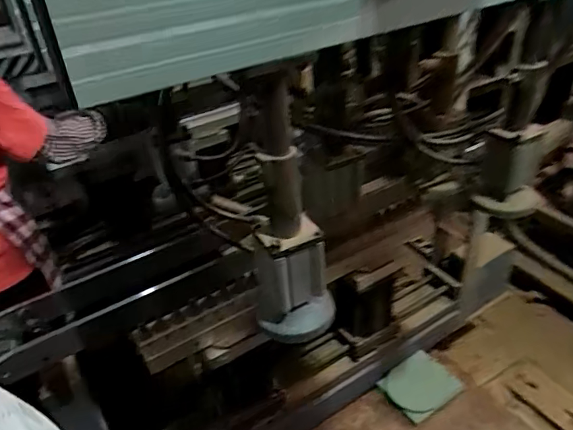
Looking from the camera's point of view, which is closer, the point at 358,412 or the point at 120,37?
the point at 120,37

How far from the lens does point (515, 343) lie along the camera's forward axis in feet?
5.512

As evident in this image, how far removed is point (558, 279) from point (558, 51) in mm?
1129

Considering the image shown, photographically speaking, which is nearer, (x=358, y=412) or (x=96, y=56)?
(x=96, y=56)

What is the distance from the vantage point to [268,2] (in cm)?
38.4

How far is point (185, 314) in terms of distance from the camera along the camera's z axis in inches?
34.20

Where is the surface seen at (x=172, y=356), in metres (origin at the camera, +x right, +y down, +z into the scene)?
(-0.203, 0.252, 0.832)

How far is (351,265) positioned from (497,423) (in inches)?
22.12

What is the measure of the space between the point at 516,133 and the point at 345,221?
11.09 inches

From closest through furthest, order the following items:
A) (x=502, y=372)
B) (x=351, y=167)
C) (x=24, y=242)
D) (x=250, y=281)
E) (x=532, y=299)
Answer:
(x=351, y=167), (x=250, y=281), (x=24, y=242), (x=502, y=372), (x=532, y=299)

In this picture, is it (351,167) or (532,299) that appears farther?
(532,299)

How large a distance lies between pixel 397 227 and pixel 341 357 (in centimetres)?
35.7

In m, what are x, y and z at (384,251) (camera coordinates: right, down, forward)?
(0.213, 0.080, 1.022)

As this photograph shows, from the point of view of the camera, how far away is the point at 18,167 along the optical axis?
1.663 metres

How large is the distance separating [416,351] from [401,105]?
2.524 feet

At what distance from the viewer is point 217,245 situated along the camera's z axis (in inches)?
32.80

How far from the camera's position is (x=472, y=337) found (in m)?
1.646

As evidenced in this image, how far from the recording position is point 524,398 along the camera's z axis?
4.632 ft

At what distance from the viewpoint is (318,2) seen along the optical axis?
16.26 inches

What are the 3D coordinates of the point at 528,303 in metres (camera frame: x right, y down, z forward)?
(0.917, 0.336, 1.772)

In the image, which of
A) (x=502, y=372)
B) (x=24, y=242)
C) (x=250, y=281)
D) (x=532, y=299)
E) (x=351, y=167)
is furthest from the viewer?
(x=532, y=299)

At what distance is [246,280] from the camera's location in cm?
89.4

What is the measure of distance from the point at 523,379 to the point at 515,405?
0.089 metres
